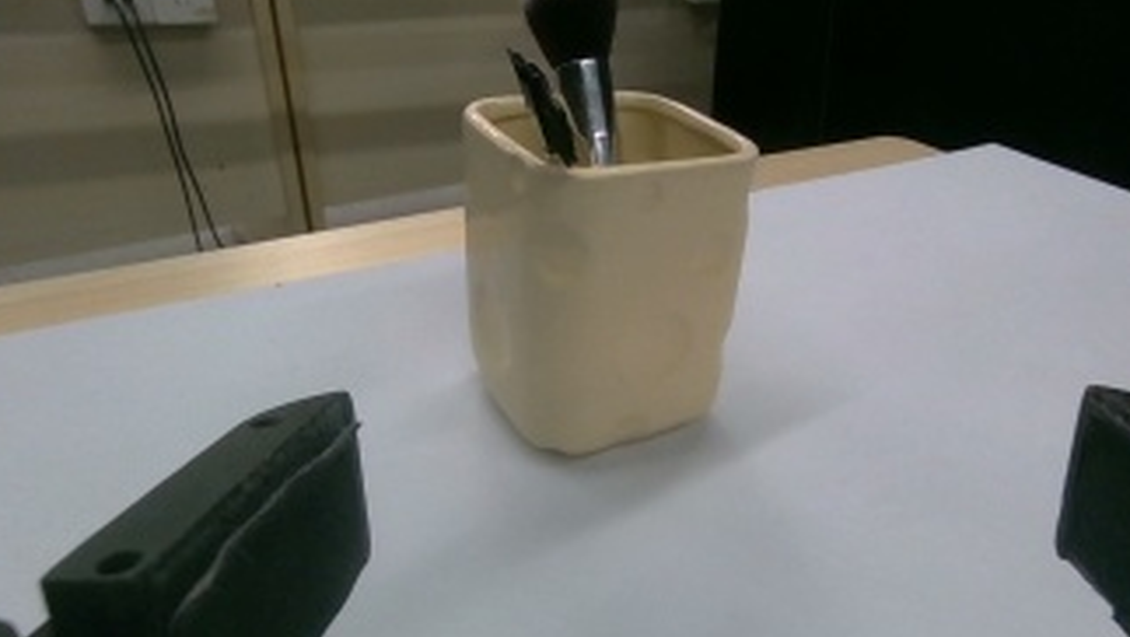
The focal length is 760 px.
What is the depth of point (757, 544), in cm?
24.9
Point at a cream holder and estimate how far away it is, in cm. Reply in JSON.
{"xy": [603, 267], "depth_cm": 22.9}
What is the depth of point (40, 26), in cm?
104.6
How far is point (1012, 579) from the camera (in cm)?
24.6
